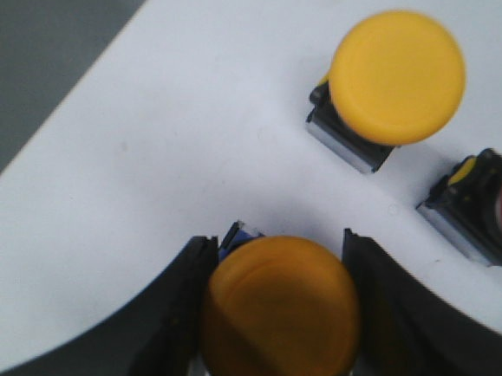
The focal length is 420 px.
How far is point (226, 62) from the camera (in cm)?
20.0
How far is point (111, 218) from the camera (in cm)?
19.4
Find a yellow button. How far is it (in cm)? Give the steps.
Position in the image: (397, 69)
Endpoints: (335, 108), (458, 47)
Size in pixels = √((458 - 335)² + (108 - 47)²) = 137 px
True size ≈ 3.9 cm
Depth = focal length · true size / size in pixels = 420 · 3.9 / 137 = 12.0 cm
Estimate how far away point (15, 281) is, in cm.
19.1
